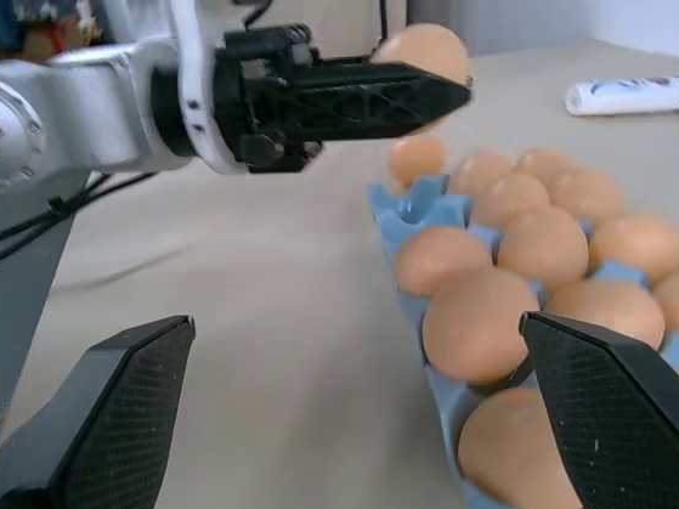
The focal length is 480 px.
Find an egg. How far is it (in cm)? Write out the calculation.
Pixel: (422, 50)
Opposite edges: (389, 38), (469, 60)
Size in the image = sqrt((469 - 389)^2 + (60 - 38)^2) = 83 px
True size ≈ 3.8 cm
Distance from the camera = focal length * true size / size in the image = 480 * 3.8 / 83 = 22.0 cm
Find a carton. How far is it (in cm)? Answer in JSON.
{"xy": [439, 395], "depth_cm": 17.3}
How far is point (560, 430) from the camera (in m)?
0.088
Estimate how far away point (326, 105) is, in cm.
19.0
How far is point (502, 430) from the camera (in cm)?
15.1
